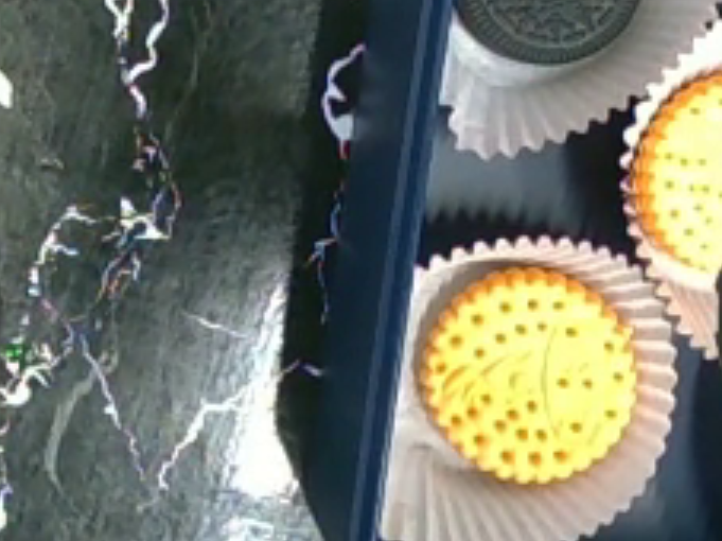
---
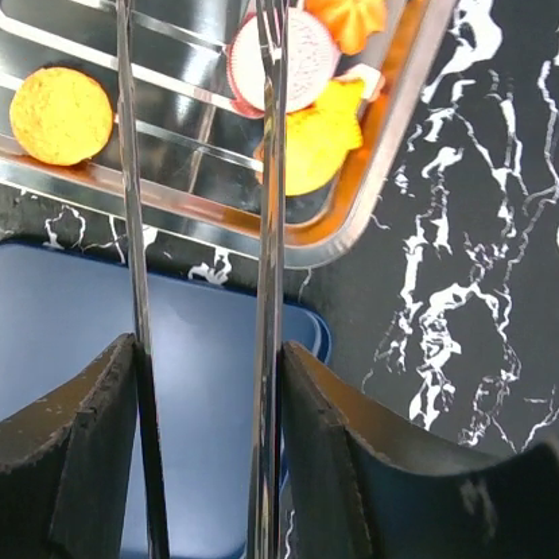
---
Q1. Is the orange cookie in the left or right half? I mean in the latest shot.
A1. Left

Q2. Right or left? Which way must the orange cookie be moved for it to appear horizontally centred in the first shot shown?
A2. Left

